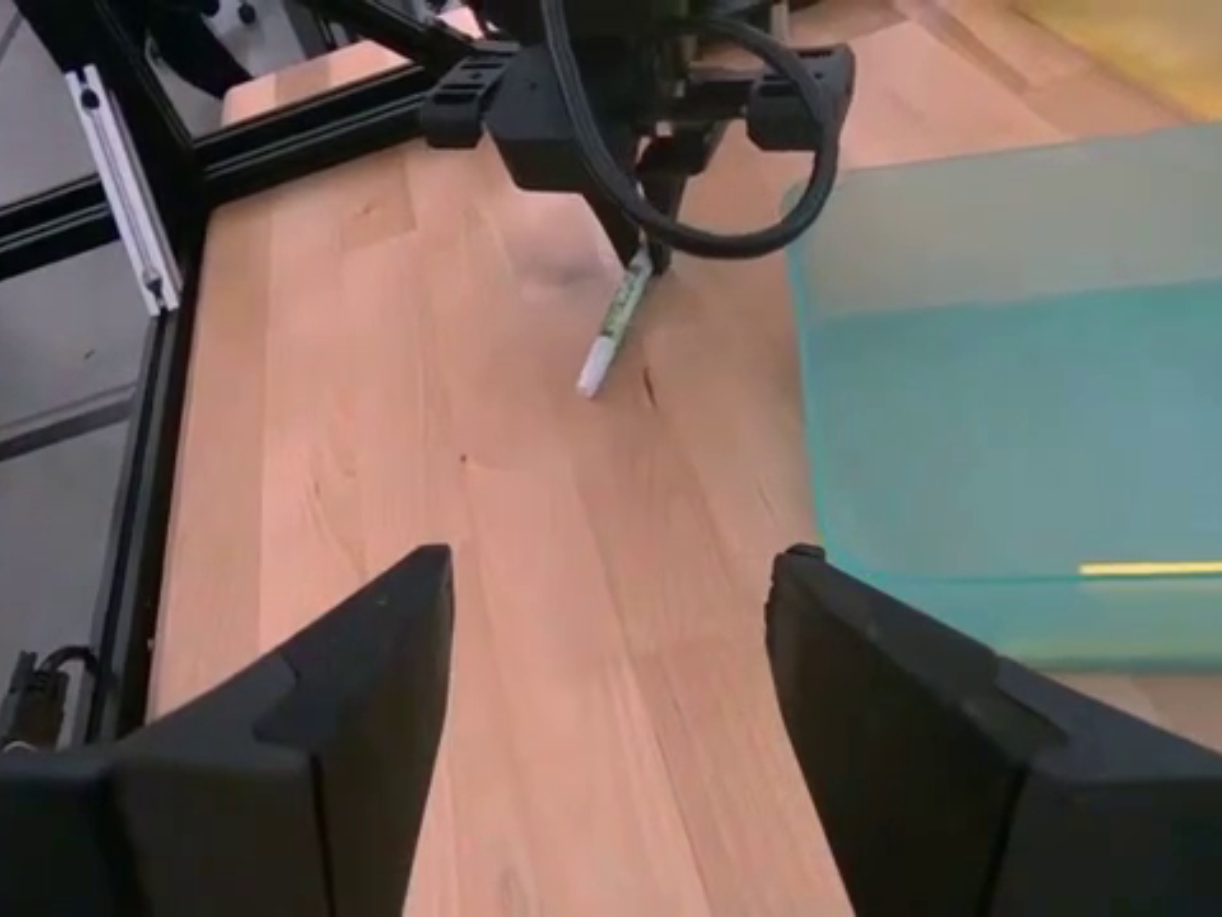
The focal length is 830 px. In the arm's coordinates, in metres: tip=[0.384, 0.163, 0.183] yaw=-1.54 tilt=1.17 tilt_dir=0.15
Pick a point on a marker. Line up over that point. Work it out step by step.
Marker: at (612, 332)
Going straight down, the gripper lands: below the picture
Gap right in the picture ≈ -0.016 m
Gap up in the picture ≈ 0.246 m
Picture right, in the arm's axes = (cos(yaw), sin(yaw)) = (cos(-1.54), sin(-1.54)) = (0.031, -1.000)
Picture up, in the arm's axes = (-sin(yaw), cos(yaw)) = (1.000, 0.031)
Move = gap right × picture right + gap up × picture up = -0.016 × (0.031, -1.000) + 0.246 × (1.000, 0.031) = (0.246, 0.024) m
Target = tip + move = (0.384, 0.163) + (0.246, 0.024) = (0.630, 0.187) m
Distance to move = √(0.246² + 0.024²) = 0.247 m
Lined up to begin with (within 0.02 m)? 0.247 ≥ 0.02, so no
